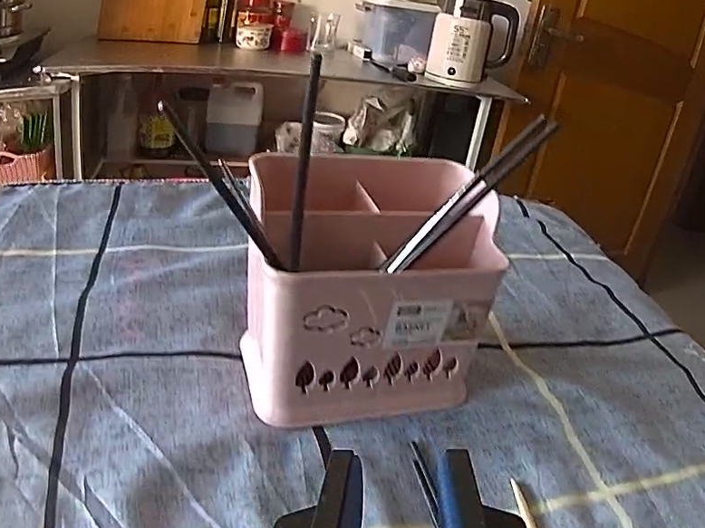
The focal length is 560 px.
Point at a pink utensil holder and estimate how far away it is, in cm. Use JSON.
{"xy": [343, 340], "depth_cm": 31.8}
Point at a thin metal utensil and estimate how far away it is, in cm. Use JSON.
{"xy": [525, 144], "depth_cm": 27.3}
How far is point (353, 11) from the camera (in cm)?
149.3
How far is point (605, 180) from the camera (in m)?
1.724
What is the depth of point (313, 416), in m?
0.341
